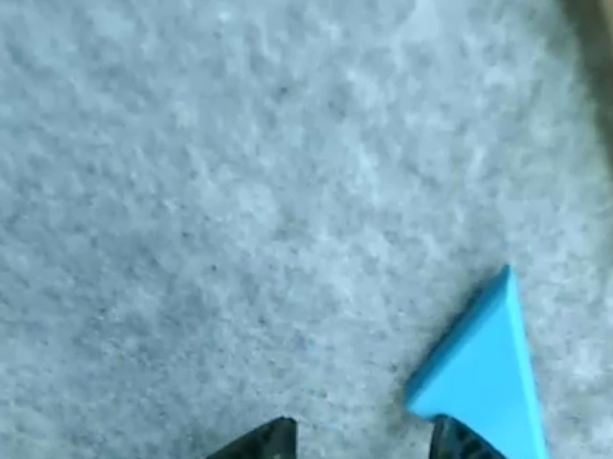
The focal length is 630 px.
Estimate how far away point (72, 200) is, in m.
0.11
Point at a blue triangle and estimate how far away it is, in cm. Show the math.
Location: (477, 380)
Endpoints: (408, 395), (532, 373)
Apparent size = √((532 - 408)² + (395 - 373)²) = 126 px
True size ≈ 2.4 cm
Depth = focal length × true size / apparent size = 630 × 2.4 / 126 = 12.0 cm
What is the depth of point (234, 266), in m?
0.12
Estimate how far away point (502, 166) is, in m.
0.10
